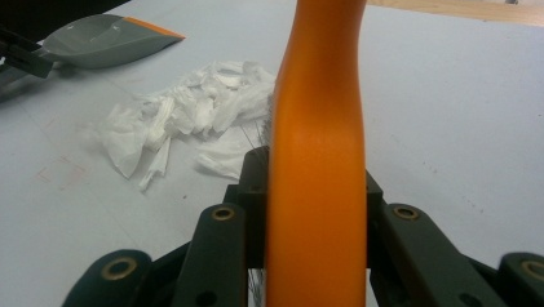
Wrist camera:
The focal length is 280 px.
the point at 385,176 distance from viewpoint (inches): 7.7
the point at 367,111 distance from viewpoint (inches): 9.5
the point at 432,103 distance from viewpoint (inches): 9.2
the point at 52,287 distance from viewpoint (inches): 7.0
